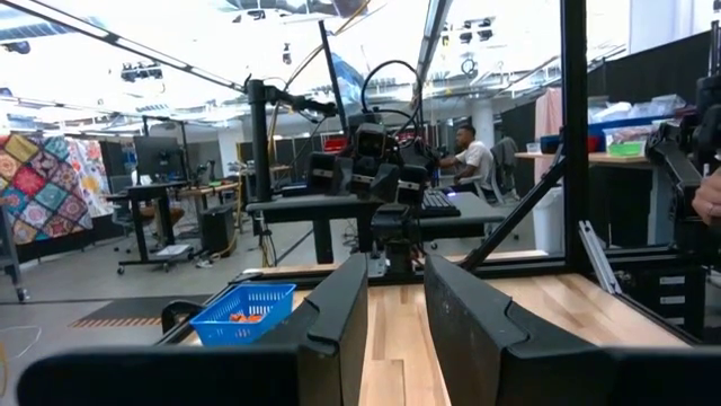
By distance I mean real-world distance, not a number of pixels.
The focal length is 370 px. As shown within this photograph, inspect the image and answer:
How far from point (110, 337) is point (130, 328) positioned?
5.18 inches

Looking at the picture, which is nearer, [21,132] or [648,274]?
[648,274]

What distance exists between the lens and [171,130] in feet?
16.608

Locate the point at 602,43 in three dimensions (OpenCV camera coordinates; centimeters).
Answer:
(231.2, -157.9, 350.2)

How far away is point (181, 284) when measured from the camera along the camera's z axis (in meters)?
3.432

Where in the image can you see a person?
(464, 152)

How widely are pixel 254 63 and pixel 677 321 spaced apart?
459.6cm

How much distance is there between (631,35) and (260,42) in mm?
3783

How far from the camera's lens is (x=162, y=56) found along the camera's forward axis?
12.640 ft

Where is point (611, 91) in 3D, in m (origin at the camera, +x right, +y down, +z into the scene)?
(2.130, -0.985, 3.112)

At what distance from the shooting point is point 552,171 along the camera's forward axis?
0.708m

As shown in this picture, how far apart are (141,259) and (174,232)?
726mm

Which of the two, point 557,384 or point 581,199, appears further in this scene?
point 581,199

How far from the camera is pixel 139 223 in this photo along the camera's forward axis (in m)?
4.006

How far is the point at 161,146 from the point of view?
4.046 metres

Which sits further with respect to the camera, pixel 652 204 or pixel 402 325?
pixel 652 204

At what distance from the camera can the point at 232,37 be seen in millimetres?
4195

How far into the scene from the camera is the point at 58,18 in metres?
2.781
